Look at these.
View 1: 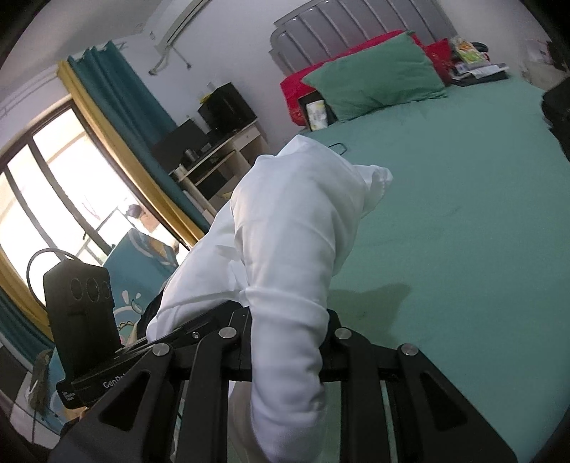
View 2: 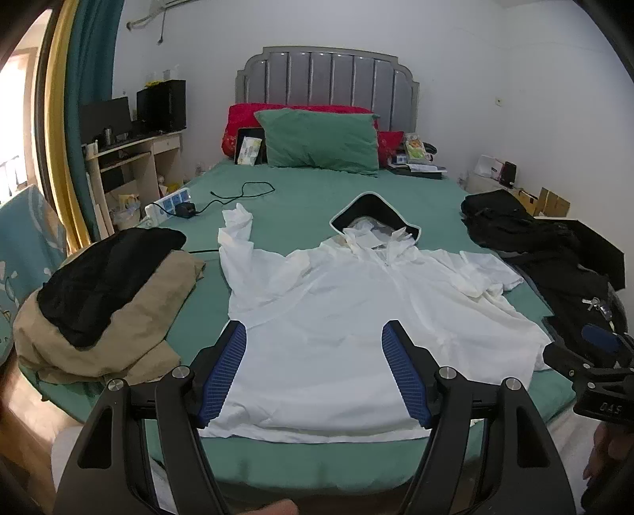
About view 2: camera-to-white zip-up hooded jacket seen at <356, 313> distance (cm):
39
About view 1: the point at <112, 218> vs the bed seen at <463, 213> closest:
bed seen at <463, 213>
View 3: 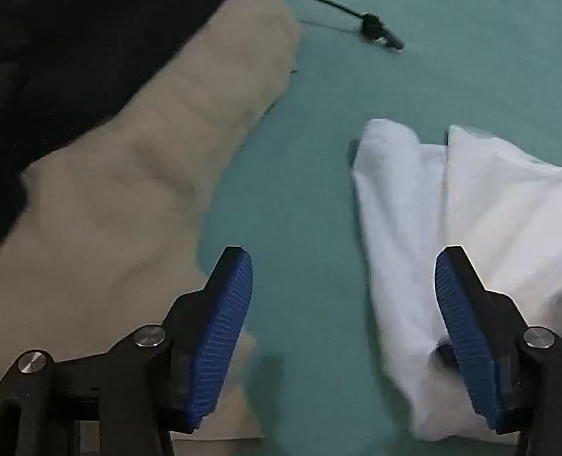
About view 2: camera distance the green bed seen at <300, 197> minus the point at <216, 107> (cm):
-74
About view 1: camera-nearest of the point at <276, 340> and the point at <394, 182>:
point at <276, 340>
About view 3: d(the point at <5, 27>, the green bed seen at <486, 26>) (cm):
51
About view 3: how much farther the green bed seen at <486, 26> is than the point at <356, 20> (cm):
8
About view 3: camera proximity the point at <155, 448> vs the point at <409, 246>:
point at <155, 448>
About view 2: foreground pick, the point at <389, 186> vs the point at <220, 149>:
point at <389, 186>
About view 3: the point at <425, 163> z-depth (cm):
26
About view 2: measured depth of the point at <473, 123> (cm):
167
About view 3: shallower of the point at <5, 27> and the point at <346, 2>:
point at <5, 27>
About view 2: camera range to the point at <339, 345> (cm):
33
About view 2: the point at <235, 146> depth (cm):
134
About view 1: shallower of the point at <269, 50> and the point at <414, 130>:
point at <414, 130>
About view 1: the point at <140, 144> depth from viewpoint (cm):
126
